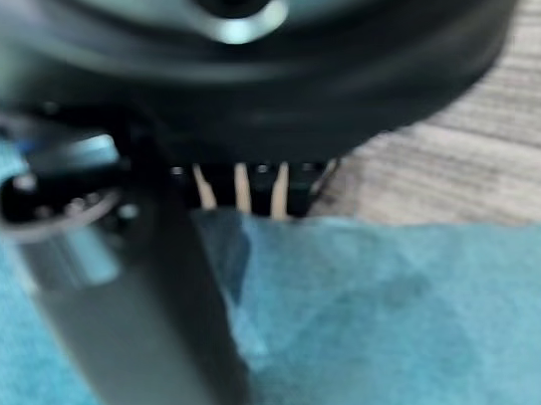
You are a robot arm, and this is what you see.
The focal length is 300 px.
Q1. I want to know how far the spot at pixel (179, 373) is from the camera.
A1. about 71 mm

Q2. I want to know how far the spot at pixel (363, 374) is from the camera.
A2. about 136 mm

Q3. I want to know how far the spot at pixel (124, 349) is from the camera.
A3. about 64 mm

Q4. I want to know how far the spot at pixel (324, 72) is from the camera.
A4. about 48 mm

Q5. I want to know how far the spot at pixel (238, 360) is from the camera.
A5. about 87 mm

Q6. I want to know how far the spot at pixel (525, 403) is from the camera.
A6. about 157 mm

